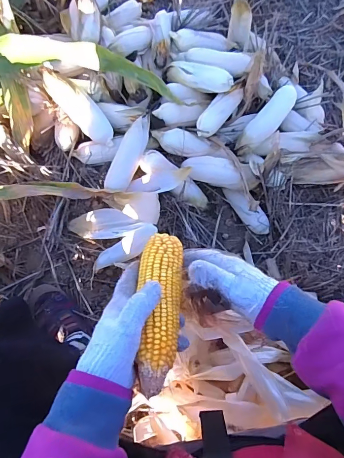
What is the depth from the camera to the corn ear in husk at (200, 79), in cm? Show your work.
Edges: (166, 71), (233, 84)
True span across the view ~ 18.1 cm
Span in the image = sqrt((233 - 166)**2 + (84 - 71)**2) = 68 px
Focal length ~ 340 px
Distance from the camera = focal length * true span / span in the image = 340 * 18.1 / 68 = 90.5 cm
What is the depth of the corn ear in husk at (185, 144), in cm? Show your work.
Edges: (151, 135), (227, 156)
True span across the view ~ 20.0 cm
Span in the image = sqrt((227 - 151)**2 + (156 - 135)**2) = 79 px
Distance from the camera = focal length * true span / span in the image = 340 * 20.0 / 79 = 86.1 cm
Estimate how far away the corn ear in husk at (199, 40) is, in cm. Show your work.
Edges: (174, 44), (235, 43)
True span across the view ~ 17.7 cm
Span in the image = sqrt((235 - 174)**2 + (44 - 43)**2) = 61 px
Distance from the camera = focal length * true span / span in the image = 340 * 17.7 / 61 = 98.7 cm
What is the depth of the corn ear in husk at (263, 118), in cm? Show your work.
Edges: (292, 85), (236, 150)
True span across the view ~ 23.2 cm
Span in the image = sqrt((292 - 236)**2 + (150 - 85)**2) = 86 px
Distance from the camera = focal length * true span / span in the image = 340 * 23.2 / 86 = 91.7 cm
